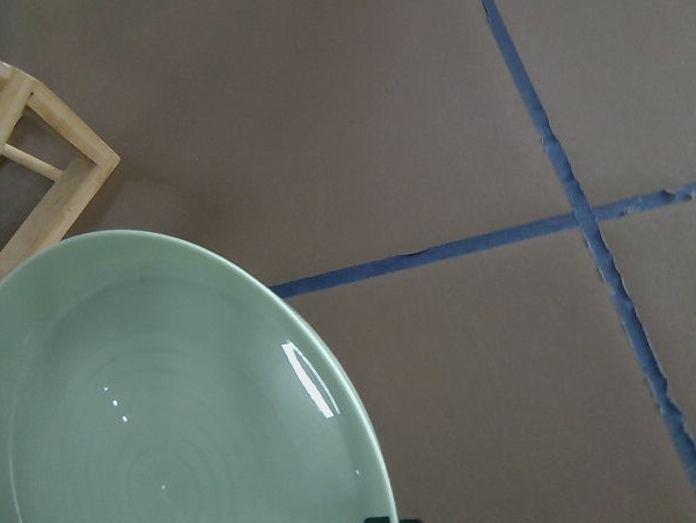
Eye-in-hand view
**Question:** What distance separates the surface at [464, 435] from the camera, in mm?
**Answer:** approx. 271mm

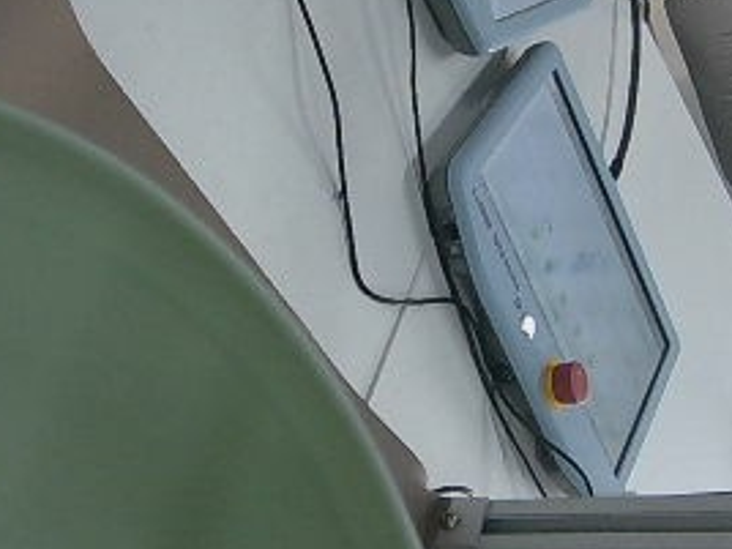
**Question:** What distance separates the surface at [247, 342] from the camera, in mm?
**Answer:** approx. 179mm

